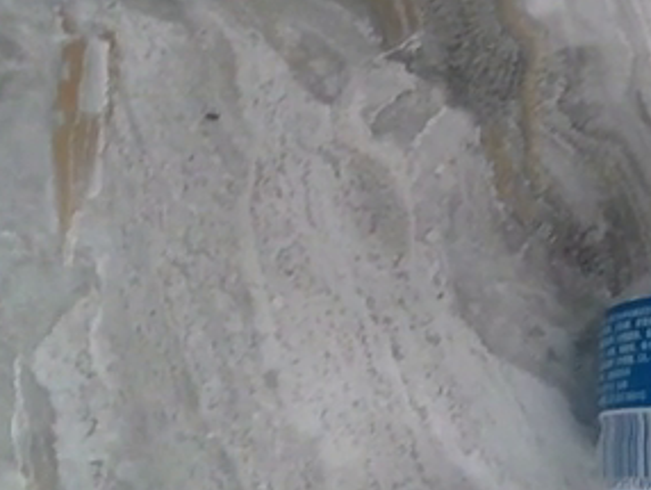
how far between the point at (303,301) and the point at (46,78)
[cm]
8.2
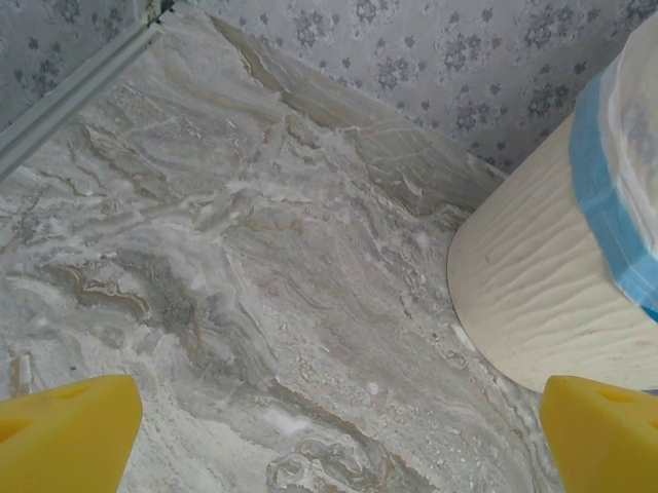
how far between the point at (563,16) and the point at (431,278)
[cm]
29.2
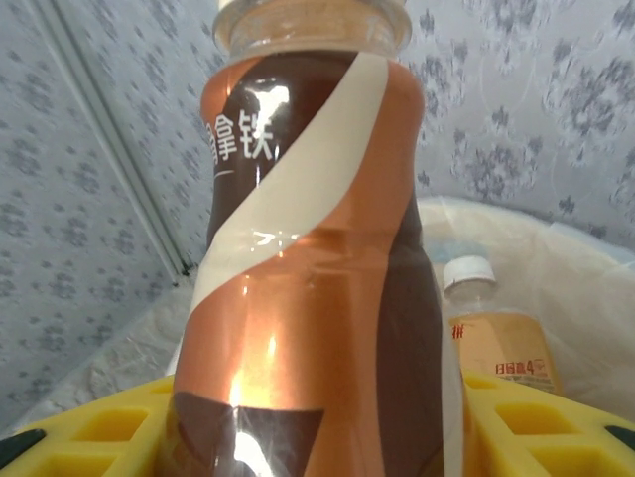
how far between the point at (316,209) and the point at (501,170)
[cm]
29.4
